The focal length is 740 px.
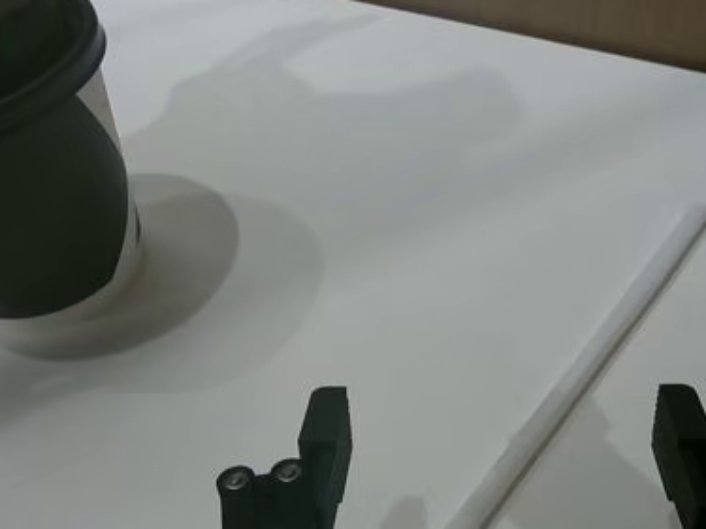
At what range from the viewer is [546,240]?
11.15 inches

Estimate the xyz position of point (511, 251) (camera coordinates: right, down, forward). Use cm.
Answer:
(6.1, -0.5, 28.1)

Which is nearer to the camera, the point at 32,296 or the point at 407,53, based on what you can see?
the point at 32,296

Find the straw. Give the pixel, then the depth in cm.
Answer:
(603, 337), 24.9 cm

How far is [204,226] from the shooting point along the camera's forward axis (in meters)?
0.308

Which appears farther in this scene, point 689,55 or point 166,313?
point 689,55

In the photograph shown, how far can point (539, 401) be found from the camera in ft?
0.772

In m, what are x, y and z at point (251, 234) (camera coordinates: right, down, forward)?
(-0.040, -0.012, 0.303)

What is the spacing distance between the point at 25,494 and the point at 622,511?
6.92 inches

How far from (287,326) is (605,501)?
12.2 centimetres

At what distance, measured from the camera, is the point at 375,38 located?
1.288ft

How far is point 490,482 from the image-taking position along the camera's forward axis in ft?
0.717

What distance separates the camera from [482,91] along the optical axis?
1.155ft

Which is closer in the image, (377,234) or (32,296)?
(32,296)

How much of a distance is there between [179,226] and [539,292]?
146 millimetres

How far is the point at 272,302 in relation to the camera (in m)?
0.276

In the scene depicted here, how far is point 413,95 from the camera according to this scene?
14.00 inches

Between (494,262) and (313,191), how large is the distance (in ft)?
0.278
